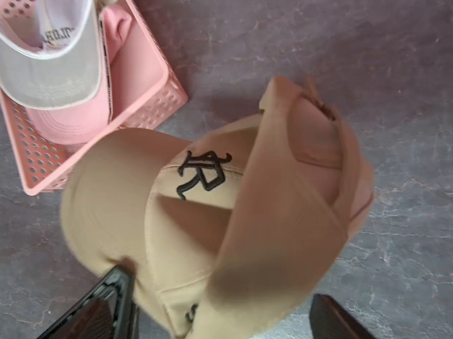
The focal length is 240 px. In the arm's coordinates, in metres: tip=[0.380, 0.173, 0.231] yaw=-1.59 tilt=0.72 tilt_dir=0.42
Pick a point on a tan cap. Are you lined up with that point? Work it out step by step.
Tan cap: pixel (142, 217)
Spot straight below the gripper: (221, 299)
Gap right in the picture ~ -0.063 m
Gap up in the picture ~ 0.034 m
Picture right, in the arm's axes = (cos(yaw), sin(yaw)) = (cos(-1.59), sin(-1.59)) = (-0.019, -1.000)
Picture up, in the arm's axes = (-sin(yaw), cos(yaw)) = (1.000, -0.019)
Move = gap right * picture right + gap up * picture up = -0.063 * (-0.019, -1.000) + 0.034 * (1.000, -0.019) = (0.035, 0.062) m
New position = tip + move = (0.380, 0.173) + (0.035, 0.062) = (0.415, 0.235) m
Length of the move = sqrt(0.035**2 + 0.062**2) = 0.071 m
Lined up (within 0.02 m)? 0.071 >= 0.02, so no
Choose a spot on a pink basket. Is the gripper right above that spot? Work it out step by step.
Pink basket: pixel (149, 96)
Spot straight below the gripper: (221, 299)
Gap right in the picture ~ -0.122 m
Gap up in the picture ~ 0.164 m
Picture right, in the arm's axes = (cos(yaw), sin(yaw)) = (cos(-1.59), sin(-1.59)) = (-0.019, -1.000)
Picture up, in the arm's axes = (-sin(yaw), cos(yaw)) = (1.000, -0.019)
Move = gap right * picture right + gap up * picture up = -0.122 * (-0.019, -1.000) + 0.164 * (1.000, -0.019) = (0.166, 0.119) m
New position = tip + move = (0.380, 0.173) + (0.166, 0.119) = (0.546, 0.292) m
Length of the move = sqrt(0.166**2 + 0.119**2) = 0.204 m
Lined up (within 0.02 m)? 0.204 >= 0.02, so no
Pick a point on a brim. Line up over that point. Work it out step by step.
Brim: pixel (45, 81)
Spot straight below the gripper: (221, 299)
Gap right in the picture ~ -0.333 m
Gap up in the picture ~ 0.231 m
Picture right, in the arm's axes = (cos(yaw), sin(yaw)) = (cos(-1.59), sin(-1.59)) = (-0.019, -1.000)
Picture up, in the arm's axes = (-sin(yaw), cos(yaw)) = (1.000, -0.019)
Move = gap right * picture right + gap up * picture up = -0.333 * (-0.019, -1.000) + 0.231 * (1.000, -0.019) = (0.237, 0.329) m
New position = tip + move = (0.380, 0.173) + (0.237, 0.329) = (0.617, 0.502) m
Length of the move = sqrt(0.237**2 + 0.329**2) = 0.405 m
Lined up already (within 0.02 m)? 0.405 >= 0.02, so no
